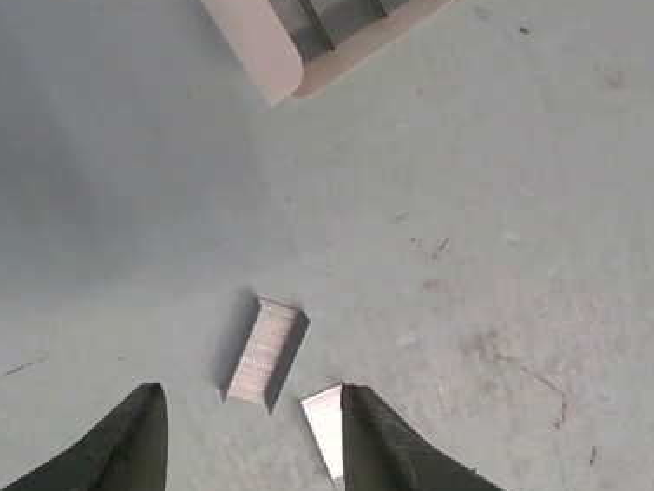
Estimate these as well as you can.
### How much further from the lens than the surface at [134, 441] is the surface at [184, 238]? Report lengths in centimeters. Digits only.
6.4

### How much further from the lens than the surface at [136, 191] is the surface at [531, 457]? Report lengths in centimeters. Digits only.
4.6

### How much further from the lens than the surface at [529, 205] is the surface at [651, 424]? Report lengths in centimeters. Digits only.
2.8

